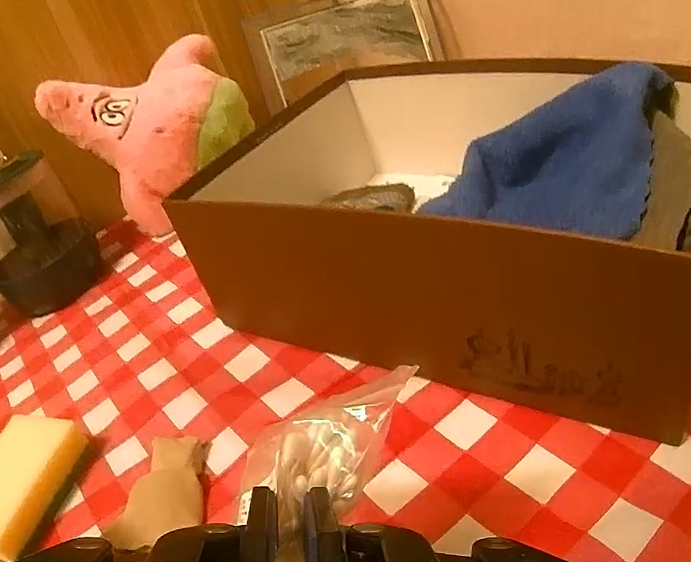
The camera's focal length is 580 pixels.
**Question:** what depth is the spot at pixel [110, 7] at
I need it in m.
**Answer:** Approx. 0.614 metres

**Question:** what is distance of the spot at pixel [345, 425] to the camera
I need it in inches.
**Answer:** Approx. 6.1 inches

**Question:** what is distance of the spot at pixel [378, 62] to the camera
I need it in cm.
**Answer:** Approx. 65.1 centimetres

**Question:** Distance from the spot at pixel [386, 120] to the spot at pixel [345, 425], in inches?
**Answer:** Approx. 17.1 inches

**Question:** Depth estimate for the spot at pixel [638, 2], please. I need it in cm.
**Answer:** Approx. 44.7 centimetres

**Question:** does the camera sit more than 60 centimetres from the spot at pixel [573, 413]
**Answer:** Nope

